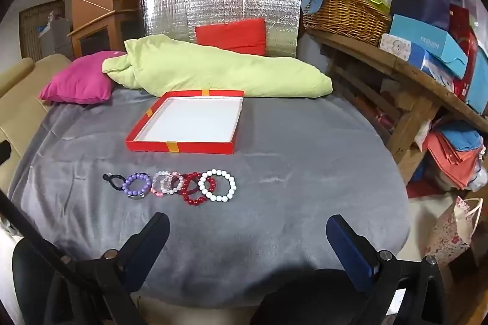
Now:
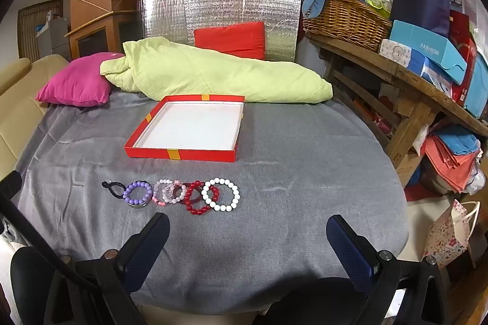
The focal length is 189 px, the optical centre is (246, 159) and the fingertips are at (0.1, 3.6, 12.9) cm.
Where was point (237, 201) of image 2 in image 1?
[234, 192]
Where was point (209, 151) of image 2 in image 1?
[208, 143]
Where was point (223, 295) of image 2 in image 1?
[219, 287]
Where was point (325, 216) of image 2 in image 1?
[323, 208]
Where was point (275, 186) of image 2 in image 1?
[272, 177]
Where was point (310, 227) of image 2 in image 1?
[308, 219]
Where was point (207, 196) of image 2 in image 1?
[203, 187]
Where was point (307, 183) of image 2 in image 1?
[306, 175]
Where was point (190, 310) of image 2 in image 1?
[188, 303]
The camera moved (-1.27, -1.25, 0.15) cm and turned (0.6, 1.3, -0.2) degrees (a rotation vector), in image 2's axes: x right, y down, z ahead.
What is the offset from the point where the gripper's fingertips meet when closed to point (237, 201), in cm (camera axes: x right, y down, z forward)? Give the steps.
Same point in image 1: (234, 192)
Lens distortion: small
Without the rotation = (234, 192) rotated by (-0.6, -1.3, 0.2) degrees = (230, 194)
Disparity in x = 230 - 237 = -7 px, too small to triangulate
Depth ~ 31.1 cm
Right of the camera ~ -1.5 cm
Down from the camera ~ 7.2 cm
Offset = (right, down, depth) - fingertips = (-1.5, 7.2, 31.1) - (0.1, 3.6, 12.9) = (-1.6, 3.6, 18.2) cm
Would closing now pinch that exact spot? no
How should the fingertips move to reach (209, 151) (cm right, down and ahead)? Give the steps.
Same point in image 1: (208, 143)
Lens distortion: small
Without the rotation = (208, 143) rotated by (-0.6, -1.3, 0.2) degrees = (204, 145)
Disparity in y = 145 - 151 = -6 px, too small to triangulate
Depth ~ 37.6 cm
Right of the camera = (x - centre x) * depth / focal length = (209 - 246) * 37.6 / 189 = -7.4 cm
Down from the camera = (y - centre y) * depth / focal length = (151 - 159) * 37.6 / 189 = -1.6 cm
Offset = (right, down, depth) - fingertips = (-7.4, -1.6, 37.6) - (0.1, 3.6, 12.9) = (-7.5, -5.2, 24.7) cm
Would closing now pinch that exact spot? no
